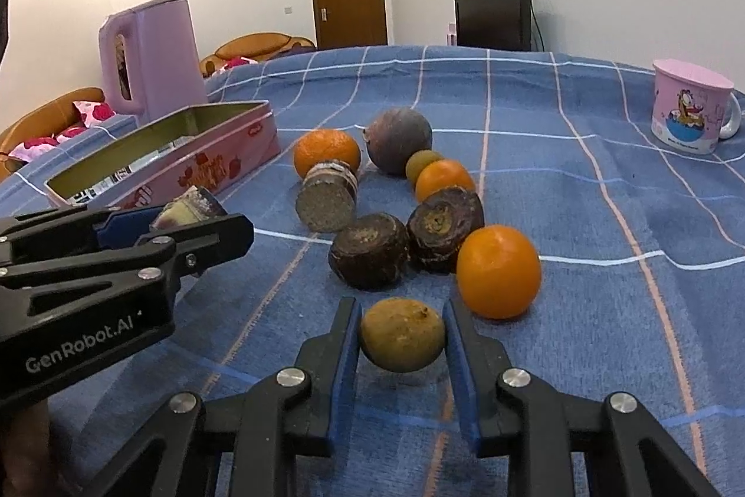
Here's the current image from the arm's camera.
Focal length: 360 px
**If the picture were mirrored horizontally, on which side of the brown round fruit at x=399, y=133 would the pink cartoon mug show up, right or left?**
Left.

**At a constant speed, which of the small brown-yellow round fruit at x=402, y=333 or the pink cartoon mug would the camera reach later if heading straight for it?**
The pink cartoon mug.

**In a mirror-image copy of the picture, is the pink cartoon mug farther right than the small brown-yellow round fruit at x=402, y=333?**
No.

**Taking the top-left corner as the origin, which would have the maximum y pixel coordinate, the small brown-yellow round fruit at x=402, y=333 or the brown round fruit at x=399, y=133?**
The small brown-yellow round fruit.

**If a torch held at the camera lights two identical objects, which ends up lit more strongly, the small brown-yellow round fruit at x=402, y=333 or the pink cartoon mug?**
The small brown-yellow round fruit.

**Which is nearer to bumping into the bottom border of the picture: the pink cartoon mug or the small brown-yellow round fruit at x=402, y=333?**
The small brown-yellow round fruit.

